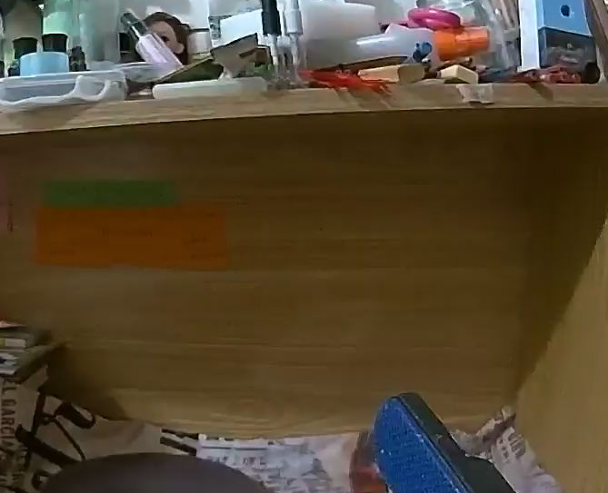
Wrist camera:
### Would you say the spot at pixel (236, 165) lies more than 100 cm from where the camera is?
no

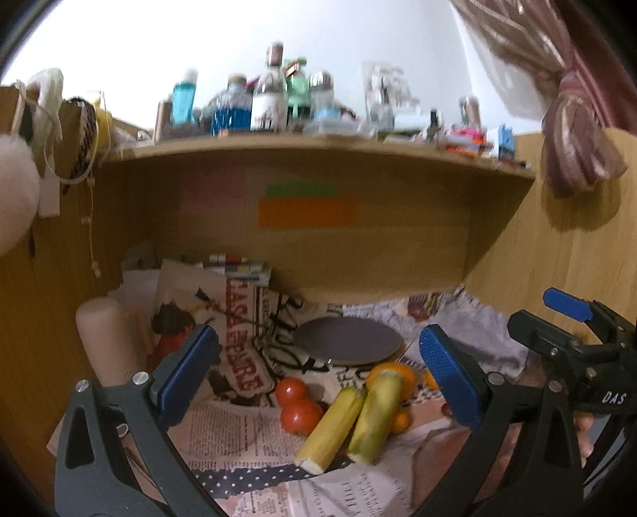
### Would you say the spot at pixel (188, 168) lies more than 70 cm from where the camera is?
no

